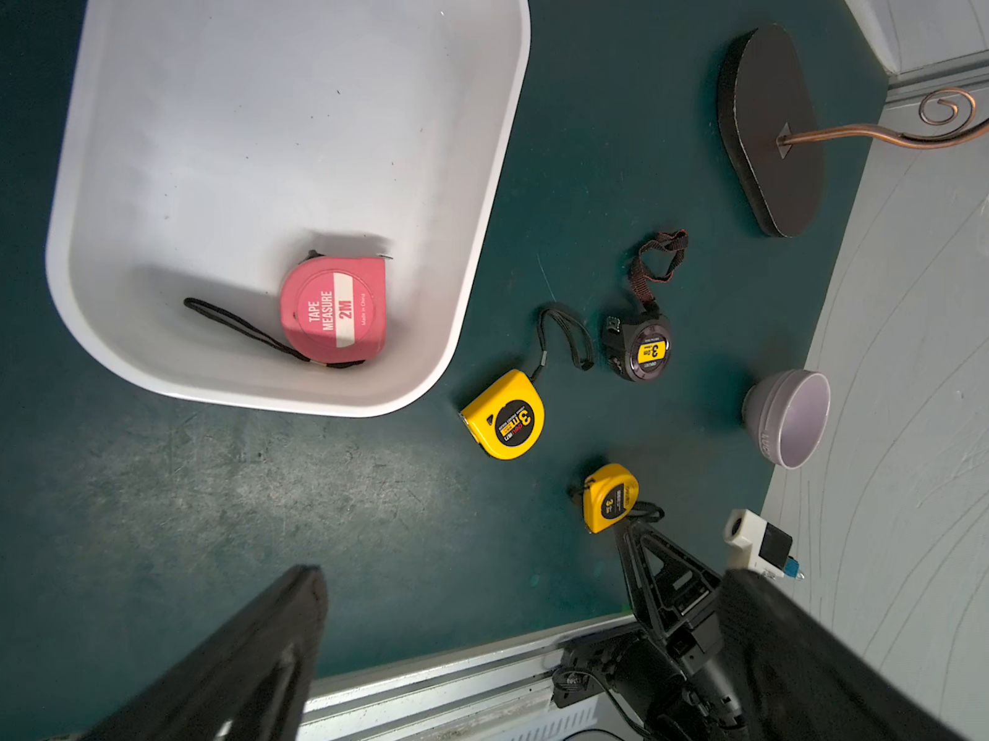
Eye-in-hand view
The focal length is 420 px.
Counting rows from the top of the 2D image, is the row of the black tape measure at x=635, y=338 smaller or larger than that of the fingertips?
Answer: smaller
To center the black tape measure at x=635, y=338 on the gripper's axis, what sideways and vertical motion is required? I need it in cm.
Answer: 9.7 right, 5.9 down
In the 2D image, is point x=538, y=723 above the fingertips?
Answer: no
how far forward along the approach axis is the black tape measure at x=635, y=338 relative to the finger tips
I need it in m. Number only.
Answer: 0.266
